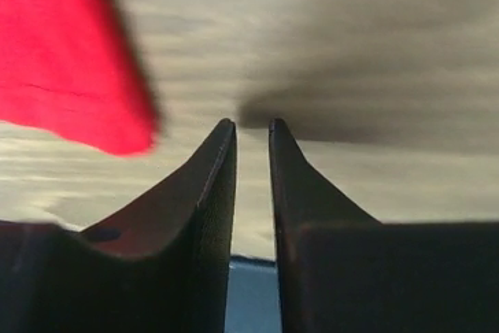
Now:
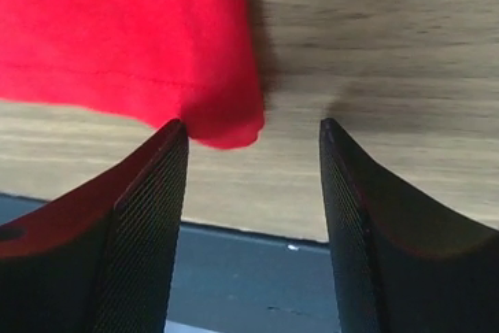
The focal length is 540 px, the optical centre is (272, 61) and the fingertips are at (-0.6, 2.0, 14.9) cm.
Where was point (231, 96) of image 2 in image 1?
[118, 103]
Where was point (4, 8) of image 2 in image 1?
out of view
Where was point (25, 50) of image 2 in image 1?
out of view
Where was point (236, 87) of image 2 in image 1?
[120, 94]
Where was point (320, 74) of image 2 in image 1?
[194, 80]
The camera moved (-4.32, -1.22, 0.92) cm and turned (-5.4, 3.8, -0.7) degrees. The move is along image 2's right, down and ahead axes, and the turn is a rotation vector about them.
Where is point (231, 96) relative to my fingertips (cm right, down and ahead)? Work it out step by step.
In image 1: (118, 103)
Lens distortion: small
Without the rotation = (118, 103) rotated by (5.4, -3.8, 0.7) degrees = (79, 50)
Disparity in x = 79 − 231 = -152 px
Pixels from centre = 79 − 272 = -193 px
Depth = (focal length × move right − pixels from centre × move ahead) / disparity = (540 × (-4.32) − (-193) × 0.92) / (-152) = (-2332.8 − (-177.56)) / (-152) = -2155.24 / (-152) = 14.2 cm
Right of the camera = (x − centre x) × depth / focal length = (231 − 272) × 14.2 / 540 = -1.1 cm
Down from the camera = (y − centre y) × depth / focal length = (96 − 61) × 14.2 / 540 = 0.9 cm
From the fingertips = (right, down, depth) − fingertips = (-1.1, 0.9, 14.2) − (-0.6, 2.0, 14.9) = (-0.5, -1.1, -0.7) cm
If I closed now, would that point be between the fingertips? maybe
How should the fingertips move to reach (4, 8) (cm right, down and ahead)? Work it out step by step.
In image 1: out of view, so can't triangulate
Depth by eye ≈ 14.0 cm
Right of the camera = (x − centre x) × depth / focal length = (4 − 272) × 14.0 / 540 = -6.9 cm
Down from the camera = (y − centre y) × depth / focal length = (8 − 61) × 14.0 / 540 = -1.4 cm
From the fingertips = (right, down, depth) − fingertips = (-6.9, -1.4, 14.0) − (-0.6, 2.0, 14.9) = (-6.3, -3.4, -0.9) cm
If I closed now, would that point be between the fingertips? no
